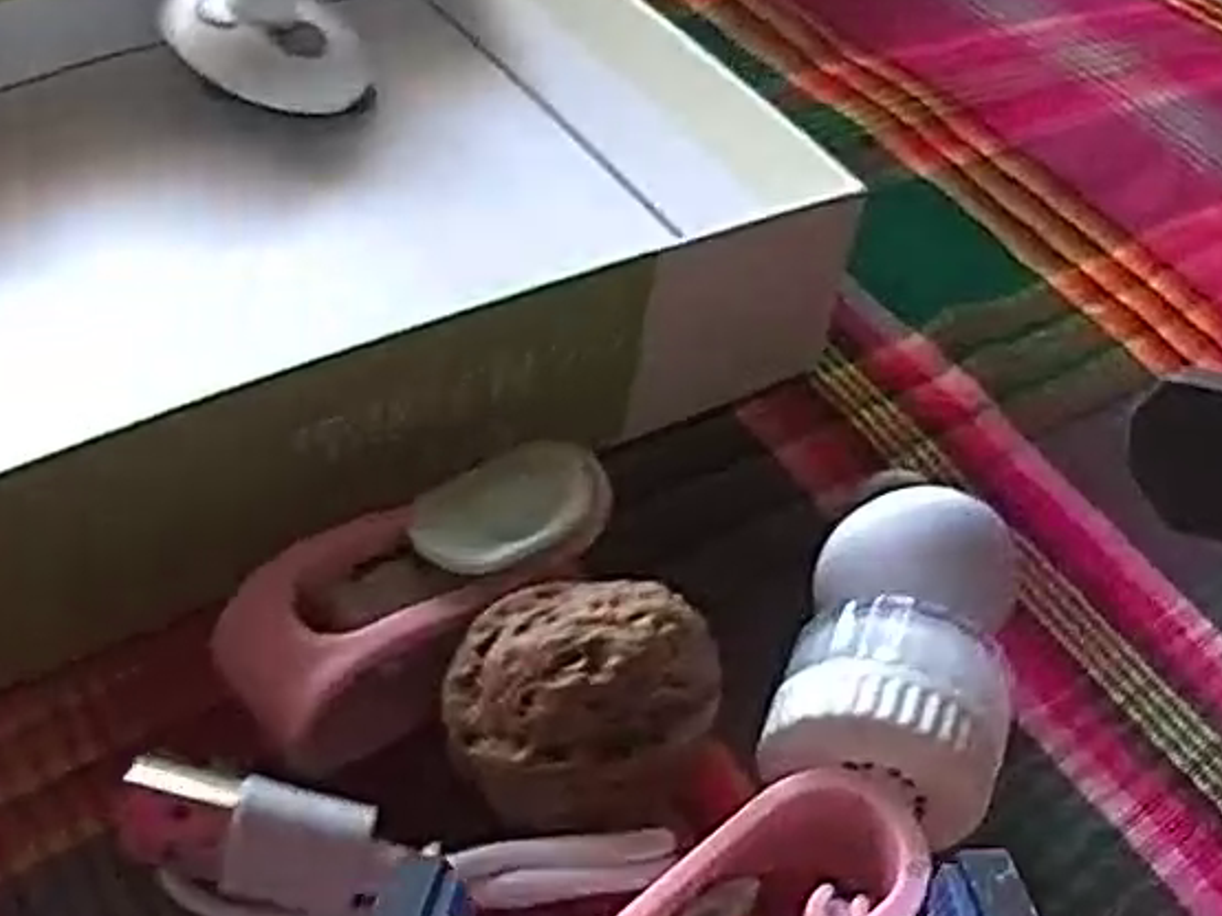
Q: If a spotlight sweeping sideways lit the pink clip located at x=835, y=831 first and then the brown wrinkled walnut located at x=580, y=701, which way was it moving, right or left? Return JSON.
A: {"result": "left"}
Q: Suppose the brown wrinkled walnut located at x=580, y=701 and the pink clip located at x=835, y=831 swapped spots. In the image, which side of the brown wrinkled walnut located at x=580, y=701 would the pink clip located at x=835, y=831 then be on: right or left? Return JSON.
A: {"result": "left"}
